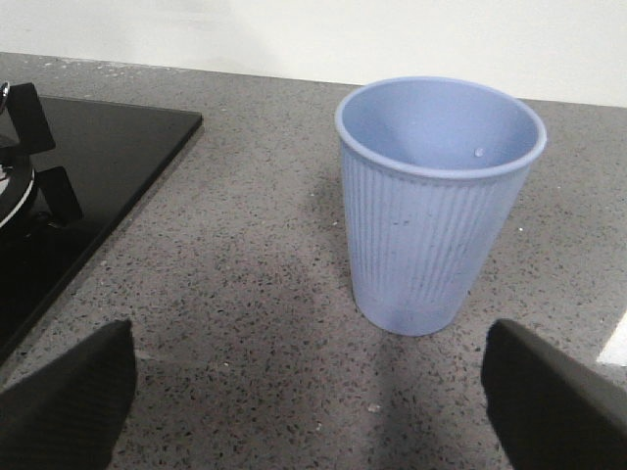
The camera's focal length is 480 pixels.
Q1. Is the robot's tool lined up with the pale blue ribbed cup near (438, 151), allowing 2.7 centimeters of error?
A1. No.

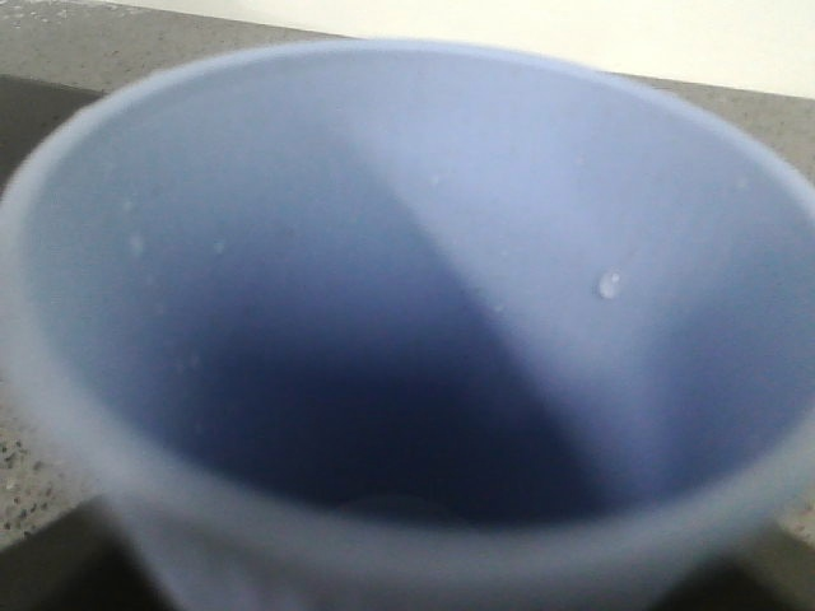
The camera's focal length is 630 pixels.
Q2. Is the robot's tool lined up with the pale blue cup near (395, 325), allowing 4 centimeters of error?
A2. Yes.

